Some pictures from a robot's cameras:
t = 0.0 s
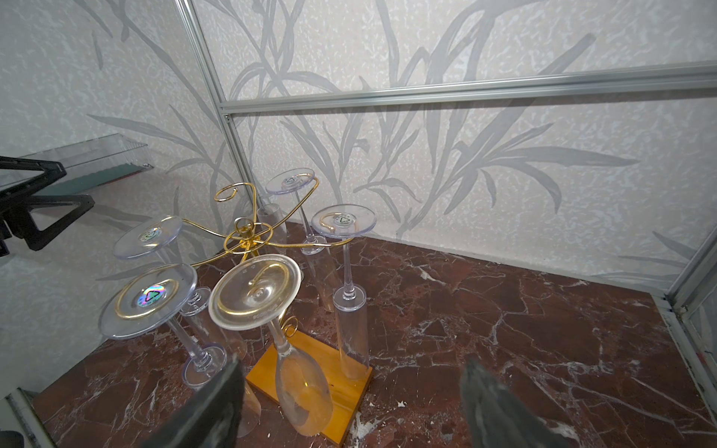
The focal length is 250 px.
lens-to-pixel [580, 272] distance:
0.605 m
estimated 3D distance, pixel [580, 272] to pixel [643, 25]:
0.462 m
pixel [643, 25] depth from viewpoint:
0.386 m
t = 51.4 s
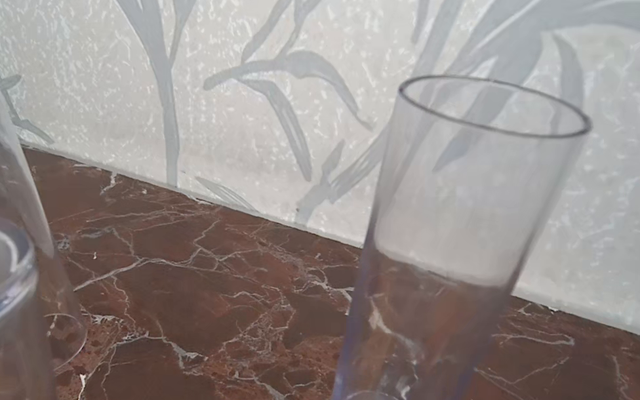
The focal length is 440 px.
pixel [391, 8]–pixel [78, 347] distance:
0.405 m
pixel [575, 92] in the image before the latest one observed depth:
0.430 m
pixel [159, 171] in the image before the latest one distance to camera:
0.738 m
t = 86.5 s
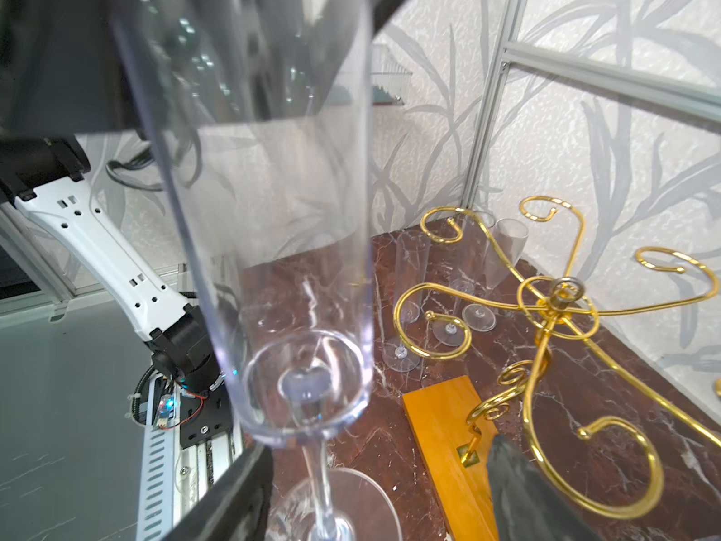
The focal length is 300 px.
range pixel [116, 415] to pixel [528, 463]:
0.620 m
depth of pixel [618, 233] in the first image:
0.534 m
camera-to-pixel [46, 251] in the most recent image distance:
0.626 m
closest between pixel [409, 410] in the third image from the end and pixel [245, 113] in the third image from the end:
pixel [409, 410] in the third image from the end
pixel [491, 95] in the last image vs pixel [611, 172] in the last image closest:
pixel [611, 172] in the last image
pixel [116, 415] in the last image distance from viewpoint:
0.497 m
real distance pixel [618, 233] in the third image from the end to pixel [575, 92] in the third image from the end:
0.310 m
